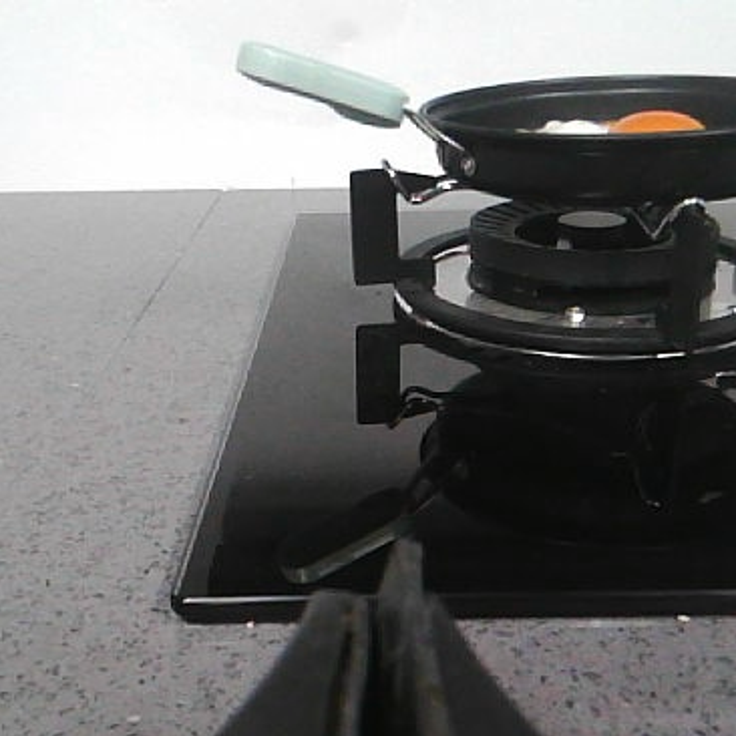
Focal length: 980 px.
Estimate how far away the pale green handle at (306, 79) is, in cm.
34.9
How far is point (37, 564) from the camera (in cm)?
27.1
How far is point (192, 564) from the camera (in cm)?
26.3
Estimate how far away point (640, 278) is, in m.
0.393
